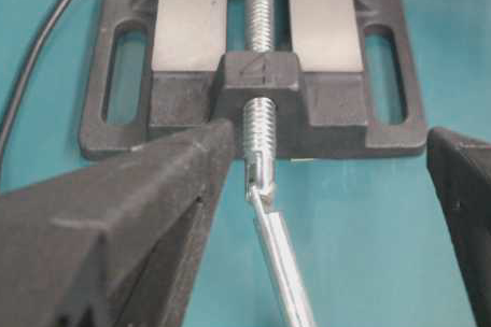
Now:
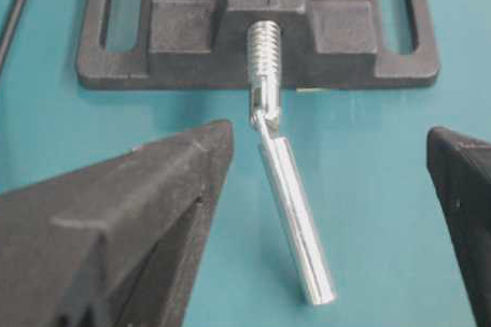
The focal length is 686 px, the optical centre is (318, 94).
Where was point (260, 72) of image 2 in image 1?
[255, 148]
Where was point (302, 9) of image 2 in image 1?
[295, 86]
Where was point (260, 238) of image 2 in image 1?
[255, 308]
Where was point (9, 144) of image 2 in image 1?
hidden
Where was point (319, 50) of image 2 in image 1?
[312, 123]
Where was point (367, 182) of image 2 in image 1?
[359, 251]
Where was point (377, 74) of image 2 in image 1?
[368, 145]
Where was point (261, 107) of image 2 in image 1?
[256, 182]
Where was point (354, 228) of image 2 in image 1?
[347, 298]
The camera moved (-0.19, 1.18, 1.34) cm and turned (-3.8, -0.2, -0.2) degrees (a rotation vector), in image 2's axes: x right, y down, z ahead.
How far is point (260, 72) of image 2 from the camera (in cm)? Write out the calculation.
In image 1: (255, 148)
Lens distortion: small
Corrected for the turn = (255, 148) rotated by (3.8, 0.2, 0.2) degrees = (257, 102)
Parallax in y = 102 - 72 = 30 px
Pixels from centre = 102 - 94 = 8 px
Depth = (focal length * move down - pixels from centre * move ahead) / parallax = (686 * 1.18 - 8 * 1.34) / 30 = (809.48 - 10.72) / 30 = 798.76 / 30 = 26.6 cm
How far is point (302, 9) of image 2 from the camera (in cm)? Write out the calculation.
In image 1: (295, 86)
Lens distortion: small
Corrected for the turn = (295, 86) rotated by (3.8, 0.2, 0.2) degrees = (297, 40)
Parallax in y = 40 - 9 = 31 px
Pixels from centre = 40 - 94 = -54 px
Depth = (focal length * move down - pixels from centre * move ahead) / parallax = (686 * 1.18 - (-54) * 1.34) / 31 = (809.48 - (-72.36)) / 31 = 881.84 / 31 = 28.4 cm
